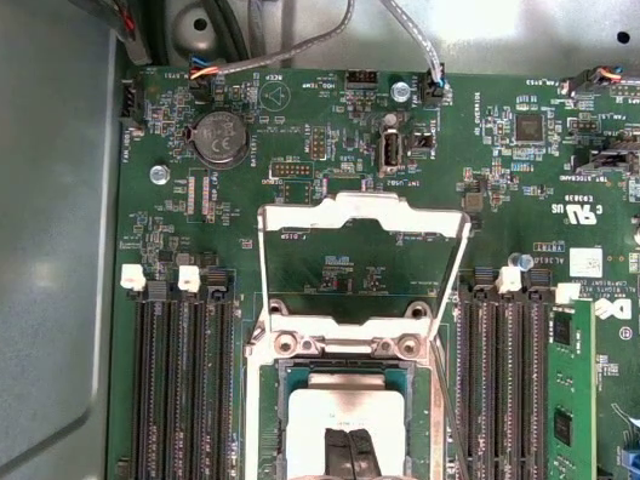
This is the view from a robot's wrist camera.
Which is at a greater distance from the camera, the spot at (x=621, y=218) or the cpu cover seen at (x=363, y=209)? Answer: spot at (x=621, y=218)
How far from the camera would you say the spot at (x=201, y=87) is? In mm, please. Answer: 181
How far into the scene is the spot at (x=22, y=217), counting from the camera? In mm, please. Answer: 133
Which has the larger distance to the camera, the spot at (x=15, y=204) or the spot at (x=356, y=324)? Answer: spot at (x=356, y=324)
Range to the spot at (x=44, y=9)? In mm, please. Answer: 142
